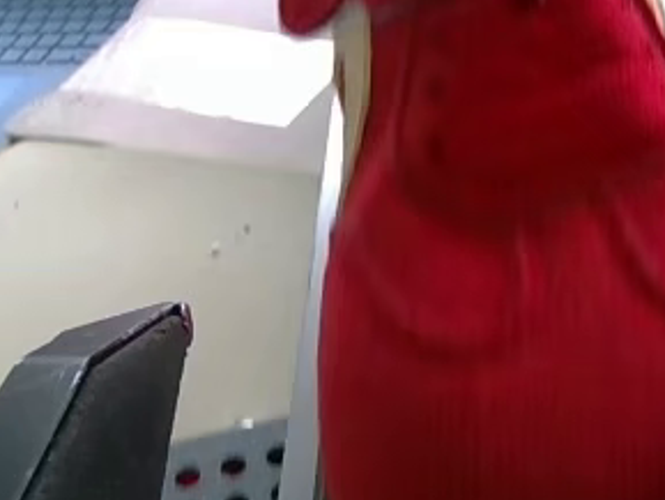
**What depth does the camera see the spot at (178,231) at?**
around 30.4 centimetres

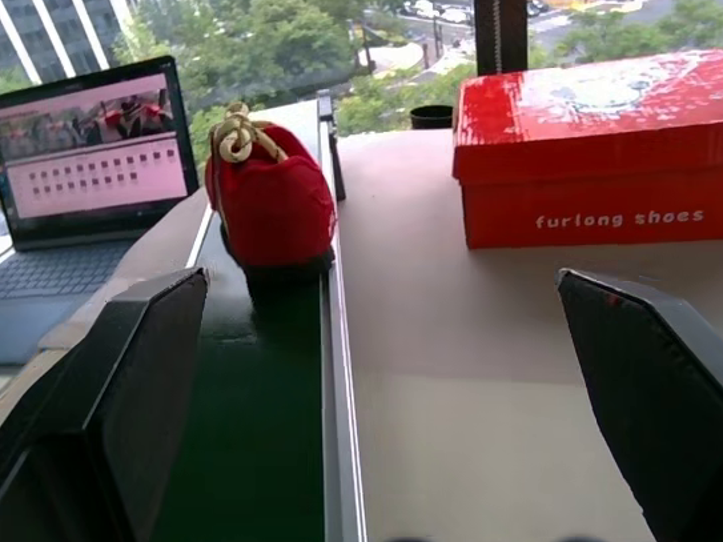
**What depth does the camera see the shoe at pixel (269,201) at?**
around 25.7 centimetres

